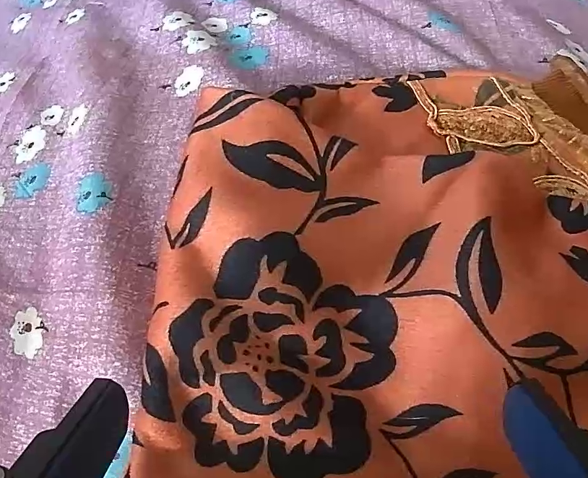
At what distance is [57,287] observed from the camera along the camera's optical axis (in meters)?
0.16

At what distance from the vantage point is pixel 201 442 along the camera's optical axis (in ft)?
0.38

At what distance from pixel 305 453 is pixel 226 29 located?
0.24m

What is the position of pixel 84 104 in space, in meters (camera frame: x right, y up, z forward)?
(-0.119, 0.077, 0.223)

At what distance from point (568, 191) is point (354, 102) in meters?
0.11

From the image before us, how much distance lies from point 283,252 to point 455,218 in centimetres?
5.8

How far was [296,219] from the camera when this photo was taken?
149 mm

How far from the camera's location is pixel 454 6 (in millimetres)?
260

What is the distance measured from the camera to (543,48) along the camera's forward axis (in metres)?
0.23

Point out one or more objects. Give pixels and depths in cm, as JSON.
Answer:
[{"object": "purple flowered bedsheet", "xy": [26, 192], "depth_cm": 19.6}]

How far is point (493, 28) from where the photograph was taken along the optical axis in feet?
0.81

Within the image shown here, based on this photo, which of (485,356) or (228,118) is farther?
(228,118)

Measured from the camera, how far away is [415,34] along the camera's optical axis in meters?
0.24

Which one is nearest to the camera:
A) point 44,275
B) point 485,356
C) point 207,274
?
point 485,356

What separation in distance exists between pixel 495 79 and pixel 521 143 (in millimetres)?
39

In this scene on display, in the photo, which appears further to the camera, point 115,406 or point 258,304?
point 258,304

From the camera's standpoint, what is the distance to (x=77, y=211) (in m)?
0.18

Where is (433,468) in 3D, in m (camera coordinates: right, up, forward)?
(0.038, -0.063, 0.106)
